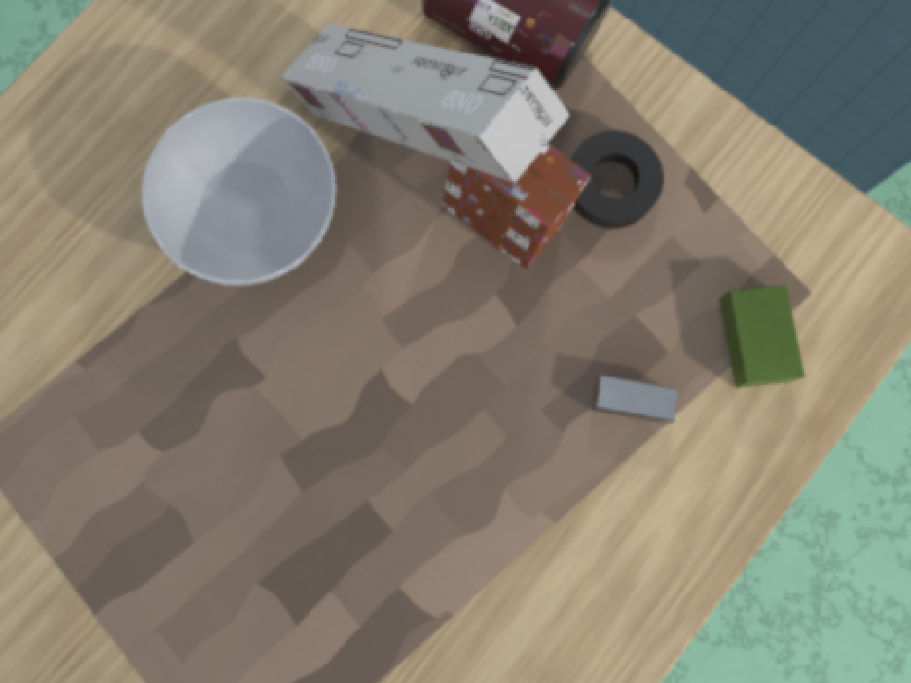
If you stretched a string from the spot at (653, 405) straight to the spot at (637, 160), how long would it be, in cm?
16.5
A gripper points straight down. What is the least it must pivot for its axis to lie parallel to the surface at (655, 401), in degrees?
90
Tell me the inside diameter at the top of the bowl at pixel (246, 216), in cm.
12.1
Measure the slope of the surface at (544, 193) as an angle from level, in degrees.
0
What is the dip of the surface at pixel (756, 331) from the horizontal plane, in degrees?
0
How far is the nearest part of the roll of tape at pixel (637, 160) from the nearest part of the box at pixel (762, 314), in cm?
7.4
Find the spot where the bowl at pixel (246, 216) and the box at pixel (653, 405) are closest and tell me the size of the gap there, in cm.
20.0
